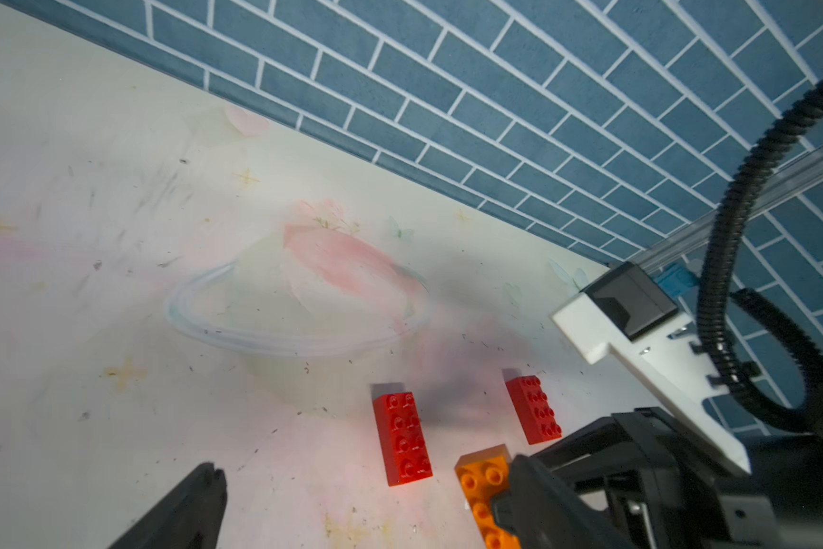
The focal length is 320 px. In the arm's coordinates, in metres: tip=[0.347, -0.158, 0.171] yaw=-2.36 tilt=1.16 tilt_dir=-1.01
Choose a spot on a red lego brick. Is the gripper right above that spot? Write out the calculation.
Red lego brick: pixel (406, 458)
Where the gripper would land: (255, 505)
Error right in the picture ≈ 0.106 m
Error up in the picture ≈ 0.032 m
Picture right, in the arm's axes = (cos(yaw), sin(yaw)) = (cos(-2.36), sin(-2.36)) = (-0.710, -0.704)
Picture up, in the arm's axes = (-sin(yaw), cos(yaw)) = (0.704, -0.710)
Move = error right × picture right + error up × picture up = 0.106 × (-0.710, -0.704) + 0.032 × (0.704, -0.710) = (-0.053, -0.097) m
Goal = tip + move = (0.347, -0.158) + (-0.053, -0.097) = (0.294, -0.255) m
Length of the move = √((-0.053)² + (-0.097)²) = 0.111 m
Lined up (within 0.02 m)? 0.111 ≥ 0.02, so no
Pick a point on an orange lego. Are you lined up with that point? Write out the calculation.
Orange lego: pixel (482, 468)
Where the gripper would land: (255, 505)
Error right in the picture ≈ 0.096 m
Error up in the picture ≈ 0.012 m
Picture right, in the arm's axes = (cos(yaw), sin(yaw)) = (cos(-2.36), sin(-2.36)) = (-0.710, -0.704)
Picture up, in the arm's axes = (-sin(yaw), cos(yaw)) = (0.704, -0.710)
Move = error right × picture right + error up × picture up = 0.096 × (-0.710, -0.704) + 0.012 × (0.704, -0.710) = (-0.060, -0.076) m
Goal = tip + move = (0.347, -0.158) + (-0.060, -0.076) = (0.287, -0.234) m
Length of the move = √((-0.060)² + (-0.076)²) = 0.097 m
Lined up (within 0.02 m)? 0.097 ≥ 0.02, so no
